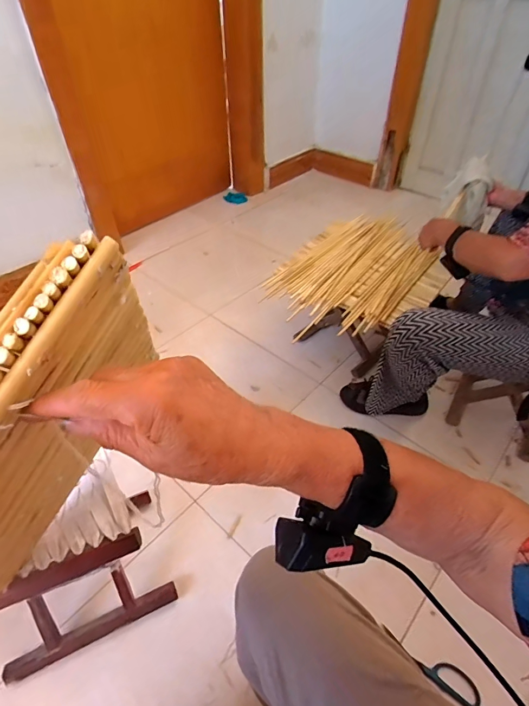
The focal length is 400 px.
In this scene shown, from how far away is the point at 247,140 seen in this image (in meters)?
1.756

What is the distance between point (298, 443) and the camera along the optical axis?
249mm

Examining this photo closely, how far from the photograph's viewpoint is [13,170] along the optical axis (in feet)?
3.883

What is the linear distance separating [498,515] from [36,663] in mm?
834

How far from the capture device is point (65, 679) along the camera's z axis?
69.0 cm

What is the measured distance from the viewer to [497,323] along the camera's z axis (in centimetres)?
73.2

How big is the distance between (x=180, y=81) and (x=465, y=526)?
5.746ft

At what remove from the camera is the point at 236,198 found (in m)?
1.824

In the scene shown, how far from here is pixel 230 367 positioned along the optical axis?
1167 millimetres

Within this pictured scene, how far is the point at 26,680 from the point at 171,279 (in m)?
1.295

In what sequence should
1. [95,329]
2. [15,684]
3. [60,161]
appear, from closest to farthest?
1. [95,329]
2. [15,684]
3. [60,161]

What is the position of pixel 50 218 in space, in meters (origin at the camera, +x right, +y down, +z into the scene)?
(-0.703, -0.442, 1.303)

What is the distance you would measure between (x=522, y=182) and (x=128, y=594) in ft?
6.455

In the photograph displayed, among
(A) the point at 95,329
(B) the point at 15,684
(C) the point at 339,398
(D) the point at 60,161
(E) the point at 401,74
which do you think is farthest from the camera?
(E) the point at 401,74

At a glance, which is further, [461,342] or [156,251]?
[156,251]

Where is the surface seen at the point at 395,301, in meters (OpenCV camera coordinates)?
(0.324, -0.127, 0.984)

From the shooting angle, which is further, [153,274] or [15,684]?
[153,274]

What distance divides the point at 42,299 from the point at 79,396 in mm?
54

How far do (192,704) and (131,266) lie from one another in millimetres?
1345

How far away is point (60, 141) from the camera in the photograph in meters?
1.240

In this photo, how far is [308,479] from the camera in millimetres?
249

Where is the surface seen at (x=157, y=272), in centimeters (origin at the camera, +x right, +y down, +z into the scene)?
(-42.7, -32.2, 159.2)

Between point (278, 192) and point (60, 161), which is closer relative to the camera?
point (60, 161)
